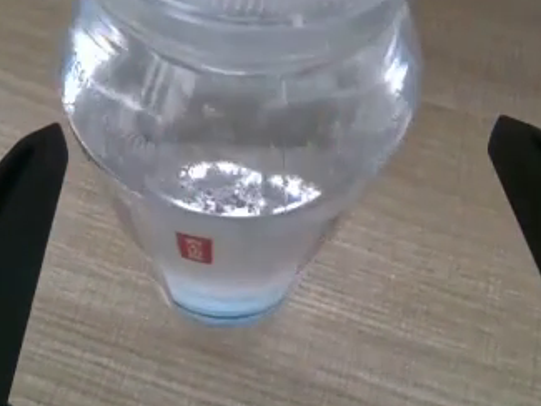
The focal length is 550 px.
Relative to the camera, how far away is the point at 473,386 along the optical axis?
0.220 metres

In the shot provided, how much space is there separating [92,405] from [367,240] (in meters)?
0.126

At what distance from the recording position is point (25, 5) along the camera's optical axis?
258 mm

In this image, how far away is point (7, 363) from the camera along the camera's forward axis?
3.33 inches

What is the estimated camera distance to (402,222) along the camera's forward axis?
0.240 m

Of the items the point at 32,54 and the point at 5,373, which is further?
the point at 32,54

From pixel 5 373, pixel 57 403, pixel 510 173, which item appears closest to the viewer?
pixel 5 373

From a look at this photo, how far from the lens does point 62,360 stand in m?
0.207

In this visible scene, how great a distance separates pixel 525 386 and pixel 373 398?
0.060 meters

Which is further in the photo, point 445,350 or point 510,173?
point 445,350

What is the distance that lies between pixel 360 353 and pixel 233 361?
0.049 metres

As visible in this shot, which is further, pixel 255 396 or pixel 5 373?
pixel 255 396

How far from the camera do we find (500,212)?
24.7cm

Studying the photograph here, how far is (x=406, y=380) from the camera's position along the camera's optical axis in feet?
0.716

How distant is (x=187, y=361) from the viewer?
211 millimetres

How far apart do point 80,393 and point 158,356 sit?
0.103 ft

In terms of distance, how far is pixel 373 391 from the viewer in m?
0.215

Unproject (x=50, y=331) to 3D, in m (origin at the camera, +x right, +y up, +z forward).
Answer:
(-0.085, -0.050, 0.210)

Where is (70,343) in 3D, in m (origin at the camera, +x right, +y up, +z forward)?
(-0.077, -0.054, 0.209)

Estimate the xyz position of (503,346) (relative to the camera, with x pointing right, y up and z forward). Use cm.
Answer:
(9.2, -5.7, 22.7)

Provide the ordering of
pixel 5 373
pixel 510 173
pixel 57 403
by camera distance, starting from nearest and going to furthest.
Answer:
1. pixel 5 373
2. pixel 510 173
3. pixel 57 403
